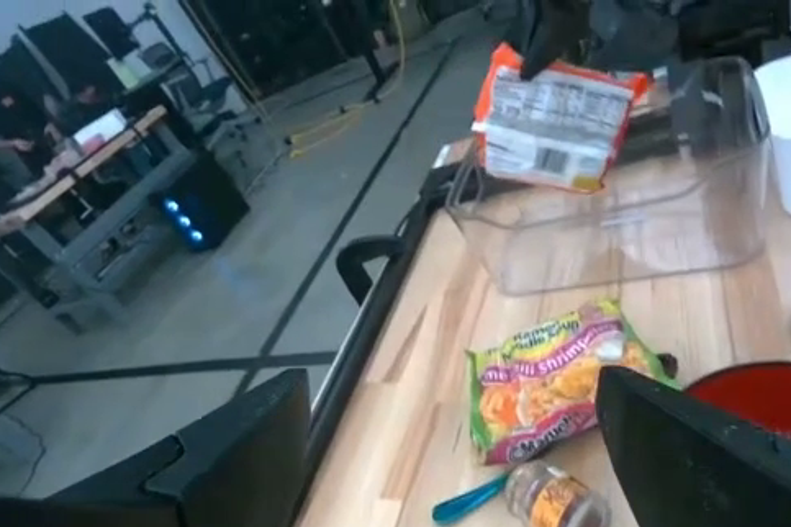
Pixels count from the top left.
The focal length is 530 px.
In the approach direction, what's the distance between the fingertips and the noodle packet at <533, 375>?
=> Approximately 24.3 cm.
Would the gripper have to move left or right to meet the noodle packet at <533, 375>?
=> Right.
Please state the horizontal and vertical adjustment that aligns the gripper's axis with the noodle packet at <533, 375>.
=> Right 7.4 cm and down 12.6 cm.
